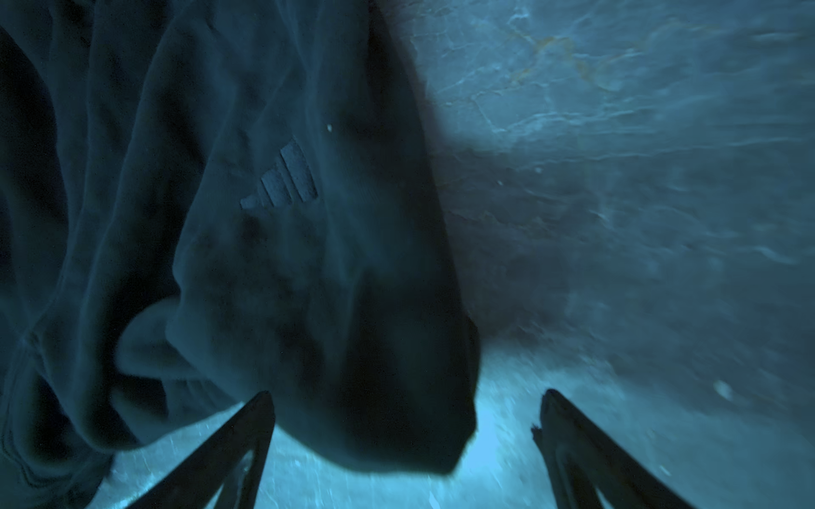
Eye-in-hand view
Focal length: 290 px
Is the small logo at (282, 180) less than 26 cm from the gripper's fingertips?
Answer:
Yes
